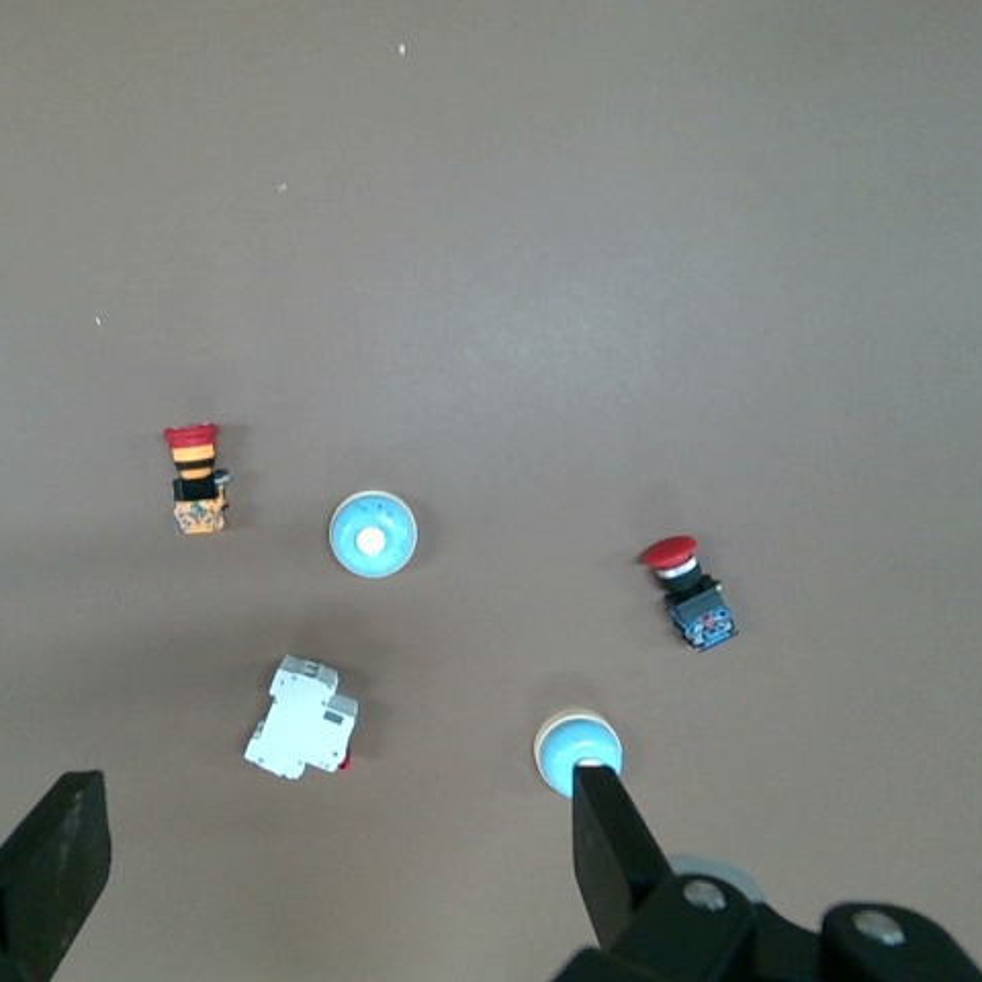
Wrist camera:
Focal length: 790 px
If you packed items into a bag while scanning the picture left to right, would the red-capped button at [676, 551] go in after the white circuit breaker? Yes.
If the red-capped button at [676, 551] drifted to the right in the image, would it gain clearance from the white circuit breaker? Yes.
